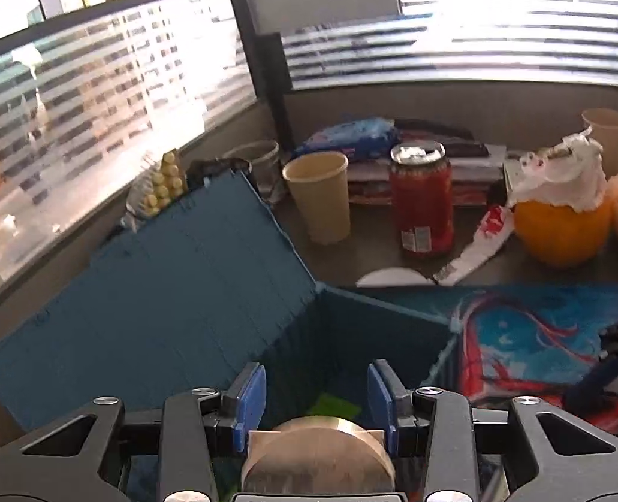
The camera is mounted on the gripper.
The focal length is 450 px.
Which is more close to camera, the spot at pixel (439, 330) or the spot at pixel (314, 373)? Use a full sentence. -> Between the spot at pixel (314, 373) and the spot at pixel (439, 330), the nearer to the camera turns out to be the spot at pixel (439, 330).
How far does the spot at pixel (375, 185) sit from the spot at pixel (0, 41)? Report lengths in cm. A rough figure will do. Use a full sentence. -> The straight-line distance between the spot at pixel (0, 41) and the spot at pixel (375, 185) is 49 cm.
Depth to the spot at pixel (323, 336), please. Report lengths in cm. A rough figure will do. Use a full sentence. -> The z-distance from the camera to the spot at pixel (323, 336) is 33 cm.
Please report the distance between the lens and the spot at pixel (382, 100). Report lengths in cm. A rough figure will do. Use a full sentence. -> The spot at pixel (382, 100) has a depth from the camera of 67 cm.
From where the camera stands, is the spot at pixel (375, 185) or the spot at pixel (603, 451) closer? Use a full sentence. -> The nearer to the camera, of the spot at pixel (375, 185) and the spot at pixel (603, 451), is the spot at pixel (603, 451).
